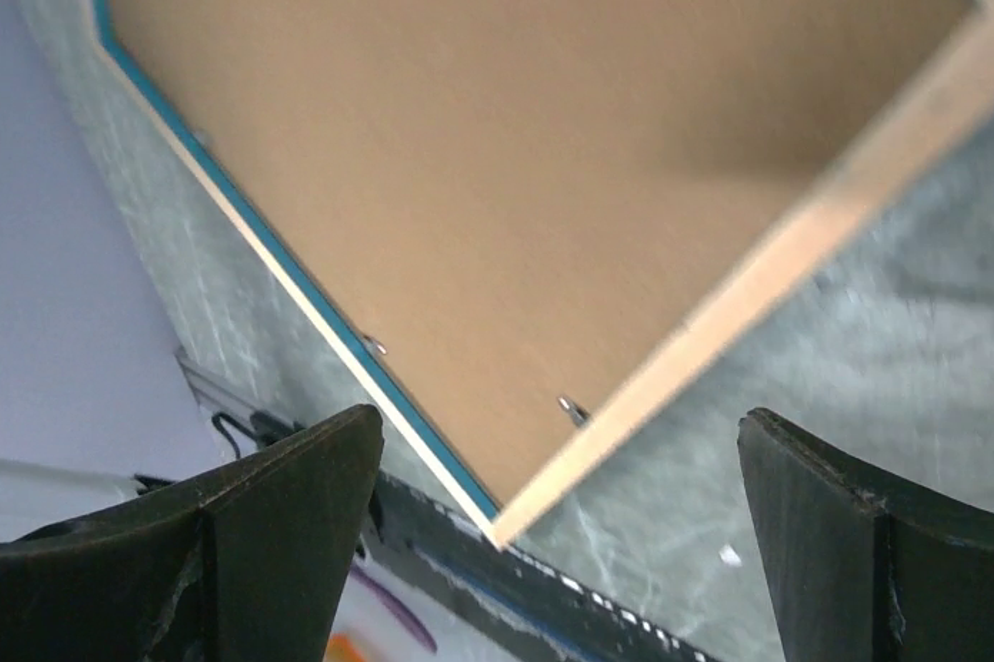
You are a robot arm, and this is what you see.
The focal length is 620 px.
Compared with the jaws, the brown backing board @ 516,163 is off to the left.
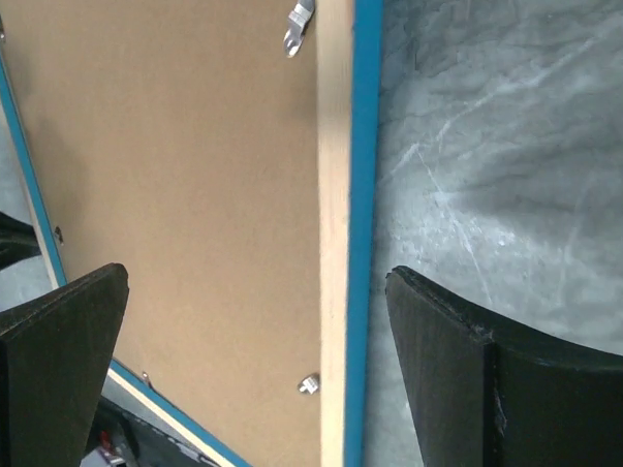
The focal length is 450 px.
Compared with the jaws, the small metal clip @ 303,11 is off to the right.
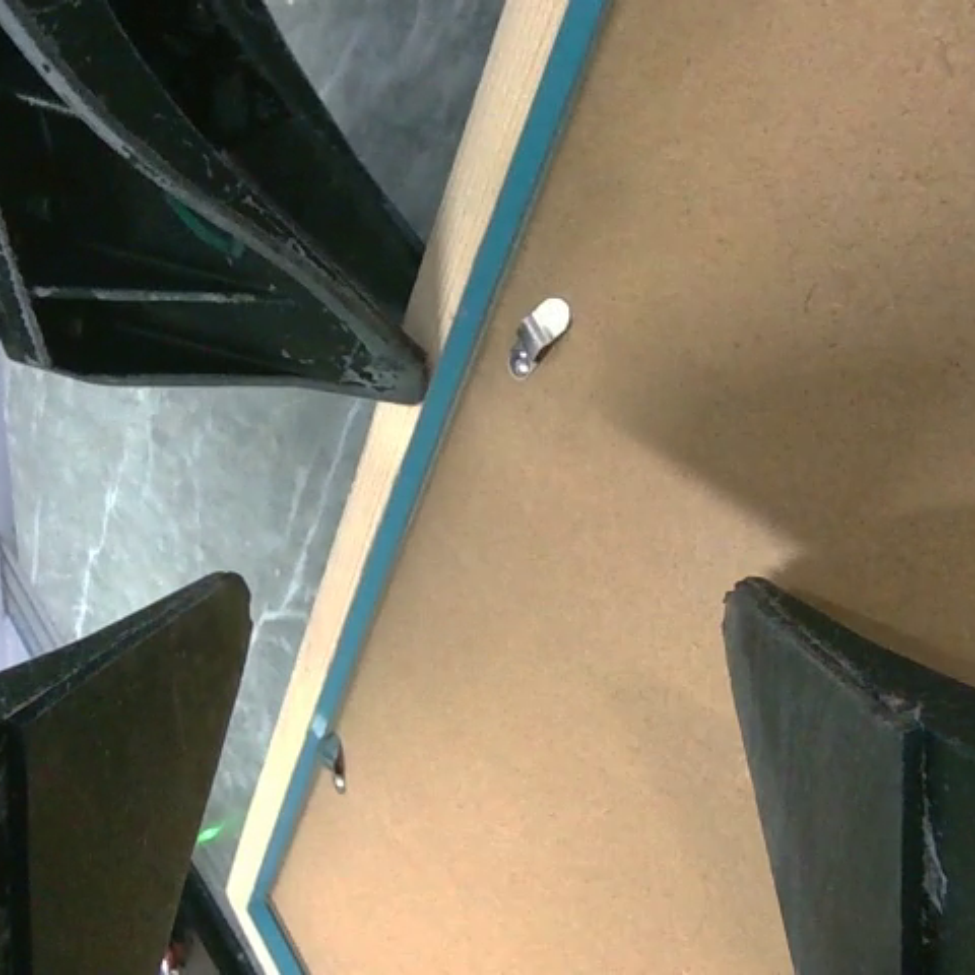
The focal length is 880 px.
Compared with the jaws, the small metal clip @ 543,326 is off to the right.
